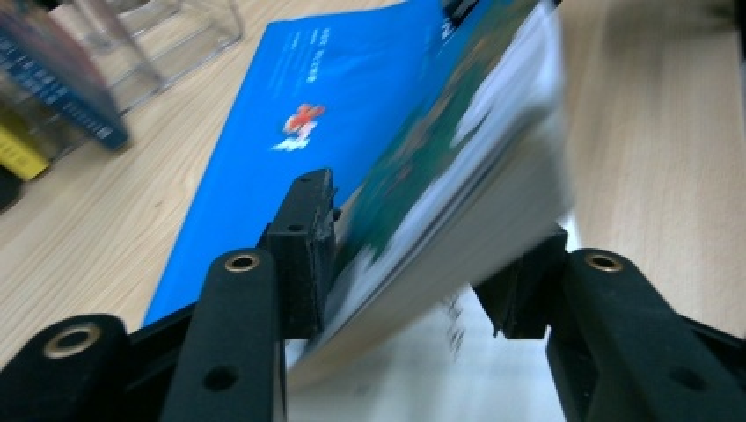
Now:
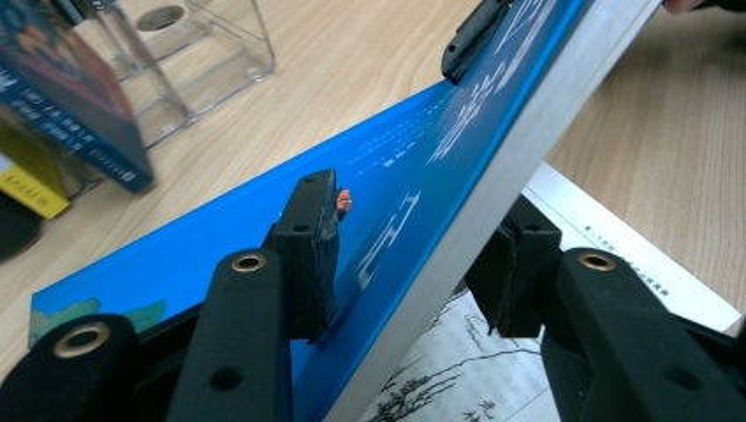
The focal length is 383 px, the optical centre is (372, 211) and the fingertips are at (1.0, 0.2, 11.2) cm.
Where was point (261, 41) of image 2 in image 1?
[229, 13]
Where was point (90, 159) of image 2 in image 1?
[65, 114]
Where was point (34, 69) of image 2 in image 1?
[2, 26]
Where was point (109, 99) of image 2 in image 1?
[81, 68]
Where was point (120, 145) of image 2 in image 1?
[94, 101]
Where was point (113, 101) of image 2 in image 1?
[85, 70]
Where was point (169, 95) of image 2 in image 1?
[143, 66]
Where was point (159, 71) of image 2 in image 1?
[134, 44]
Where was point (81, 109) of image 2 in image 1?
[54, 67]
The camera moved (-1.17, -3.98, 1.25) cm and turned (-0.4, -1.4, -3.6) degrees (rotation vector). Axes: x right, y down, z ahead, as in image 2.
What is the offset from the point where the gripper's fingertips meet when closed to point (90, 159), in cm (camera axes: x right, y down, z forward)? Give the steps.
Match in image 1: (65, 114)
Lens distortion: small
With the camera's turn undone = (65, 114) rotated by (0.4, 1.4, 3.6) degrees = (86, 95)
Disparity in y = 95 − 159 = -64 px
Pixels from centre = 95 − 211 = -116 px
Depth = (focal length × move down − pixels from centre × move ahead) / disparity = (383 × (-3.98) − (-116) × 1.25) / (-64) = (-1524.34 − (-145)) / (-64) = -1379.34 / (-64) = 21.6 cm
Right of the camera ≈ -16.1 cm
Down from the camera ≈ -3.0 cm
From the fingertips = (right, down, depth) − fingertips = (-16.1, -3.0, 21.6) − (1.0, 0.2, 11.2) = (-17.1, -3.2, 10.4) cm
Between the fingers? no
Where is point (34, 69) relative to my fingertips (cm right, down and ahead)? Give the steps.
Match in image 1: (2, 26)
Lens distortion: small
With the camera's turn undone = (2, 26) rotated by (0.4, 1.4, 3.6) degrees = (30, 5)
Disparity in y = 5 − 69 = -64 px
Pixels from centre = 5 − 211 = -206 px
Depth = (focal length × move down − pixels from centre × move ahead) / disparity = (383 × (-3.98) − (-206) × 1.25) / (-64) = (-1524.34 − (-257.5)) / (-64) = -1266.84 / (-64) = 19.8 cm
Right of the camera ≈ -17.7 cm
Down from the camera ≈ -7.4 cm
From the fingertips = (right, down, depth) − fingertips = (-17.7, -7.4, 19.8) − (1.0, 0.2, 11.2) = (-18.7, -7.6, 8.6) cm
Between the fingers? no
